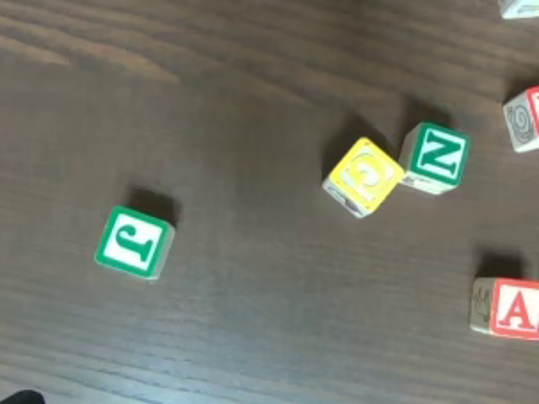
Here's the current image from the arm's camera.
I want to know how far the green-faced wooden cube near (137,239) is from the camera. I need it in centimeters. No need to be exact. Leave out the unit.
29
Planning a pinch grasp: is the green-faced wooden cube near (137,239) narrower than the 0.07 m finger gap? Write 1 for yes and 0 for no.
1
